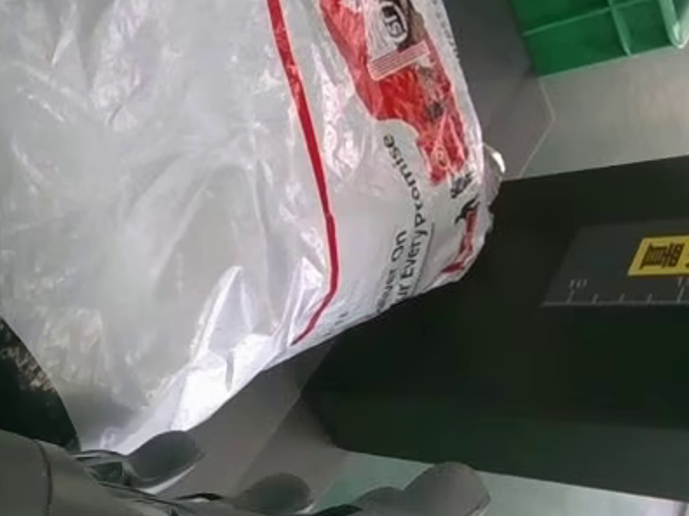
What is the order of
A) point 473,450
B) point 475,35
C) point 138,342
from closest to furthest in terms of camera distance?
point 138,342
point 473,450
point 475,35

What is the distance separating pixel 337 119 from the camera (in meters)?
0.24

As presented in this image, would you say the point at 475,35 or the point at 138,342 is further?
the point at 475,35

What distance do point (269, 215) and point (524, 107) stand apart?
1.034ft

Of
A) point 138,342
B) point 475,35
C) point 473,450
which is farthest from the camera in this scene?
point 475,35

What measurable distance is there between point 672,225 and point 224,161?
0.18 m

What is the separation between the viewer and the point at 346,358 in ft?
1.06

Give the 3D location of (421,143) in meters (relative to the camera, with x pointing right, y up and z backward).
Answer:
(0.026, 0.040, -0.272)

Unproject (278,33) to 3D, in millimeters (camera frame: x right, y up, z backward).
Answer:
(-20, 65, -221)

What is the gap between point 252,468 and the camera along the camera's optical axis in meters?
0.30

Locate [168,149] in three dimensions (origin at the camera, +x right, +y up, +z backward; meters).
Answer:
(-0.047, 0.029, -0.198)

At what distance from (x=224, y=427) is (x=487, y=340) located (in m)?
0.11

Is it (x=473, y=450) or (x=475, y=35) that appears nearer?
(x=473, y=450)

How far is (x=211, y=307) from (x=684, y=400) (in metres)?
0.14

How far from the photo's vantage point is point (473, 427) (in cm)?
27.0

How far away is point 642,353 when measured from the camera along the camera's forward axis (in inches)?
9.84

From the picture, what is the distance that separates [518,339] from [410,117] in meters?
0.09

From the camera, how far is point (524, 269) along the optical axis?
0.32 metres

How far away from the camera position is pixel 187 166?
20.2cm

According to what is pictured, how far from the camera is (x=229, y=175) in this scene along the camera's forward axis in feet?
0.69

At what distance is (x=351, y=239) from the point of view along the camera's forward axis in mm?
242

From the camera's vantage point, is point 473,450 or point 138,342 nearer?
point 138,342

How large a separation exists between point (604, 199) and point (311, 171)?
15.8 centimetres
